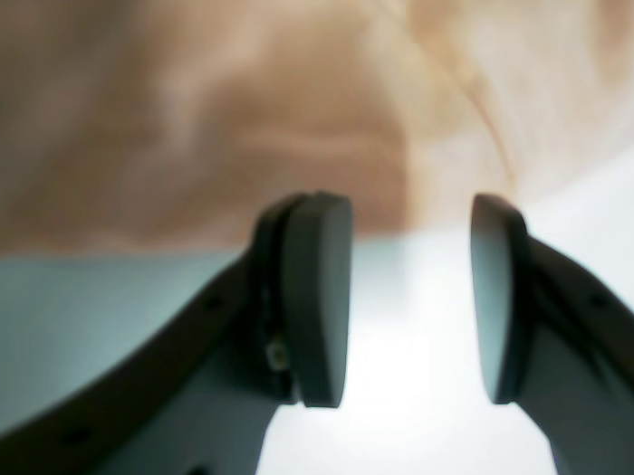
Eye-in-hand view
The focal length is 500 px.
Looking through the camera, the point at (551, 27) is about 7 in away.
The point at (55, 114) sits 7 in from the camera.
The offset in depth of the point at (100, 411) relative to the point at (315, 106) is -4 in.
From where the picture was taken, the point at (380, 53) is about 7 in away.
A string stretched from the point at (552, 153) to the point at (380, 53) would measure 3 in.
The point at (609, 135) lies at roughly 7 in from the camera.
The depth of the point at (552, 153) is 7 in.
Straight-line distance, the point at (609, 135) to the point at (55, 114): 8 in.
